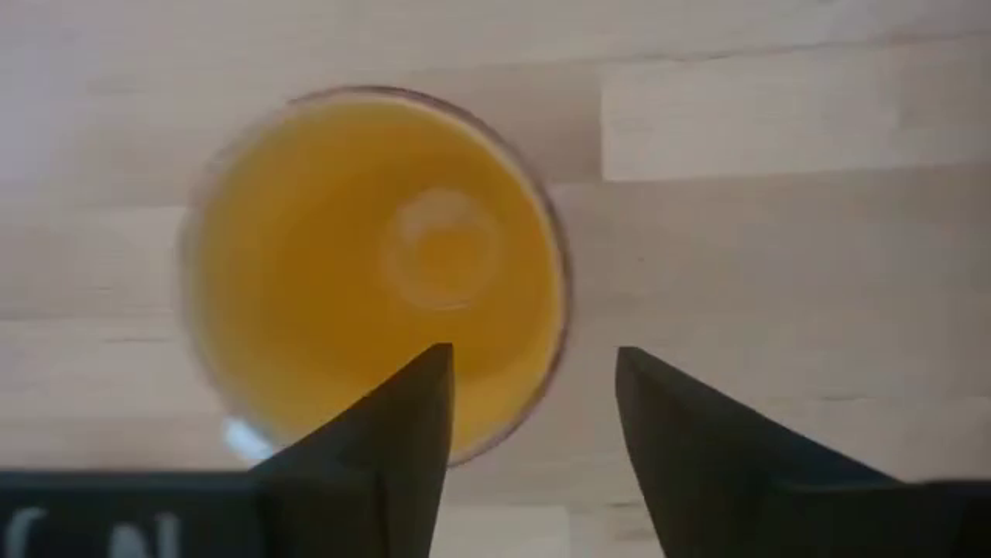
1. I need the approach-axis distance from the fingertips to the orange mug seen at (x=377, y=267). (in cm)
about 8.2 cm
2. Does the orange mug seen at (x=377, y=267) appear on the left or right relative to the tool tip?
left
